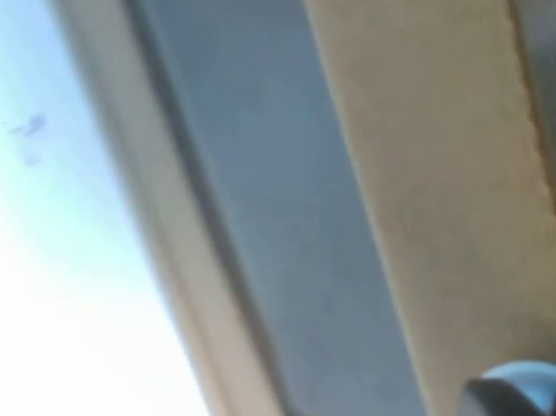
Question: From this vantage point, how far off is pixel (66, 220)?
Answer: Estimated at 30.0 cm.

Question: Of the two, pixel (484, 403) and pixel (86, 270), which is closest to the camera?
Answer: Pixel (484, 403).

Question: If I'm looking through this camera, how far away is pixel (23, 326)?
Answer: The depth is 28.3 cm.

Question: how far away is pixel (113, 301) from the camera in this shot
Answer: Roughly 31.3 cm from the viewpoint.

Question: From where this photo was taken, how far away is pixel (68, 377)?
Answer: 29.5 cm.

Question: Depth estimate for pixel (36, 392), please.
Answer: It's about 28.5 cm away.

